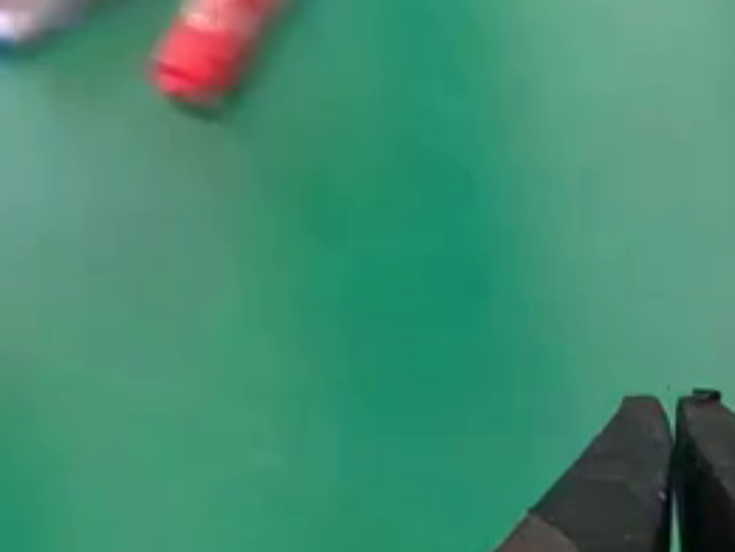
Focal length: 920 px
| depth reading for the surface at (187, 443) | 309 mm |
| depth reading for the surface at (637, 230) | 282 mm |
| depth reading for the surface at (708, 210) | 276 mm |
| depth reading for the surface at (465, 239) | 306 mm |
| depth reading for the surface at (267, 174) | 350 mm |
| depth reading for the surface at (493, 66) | 336 mm |
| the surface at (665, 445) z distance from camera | 86 mm |
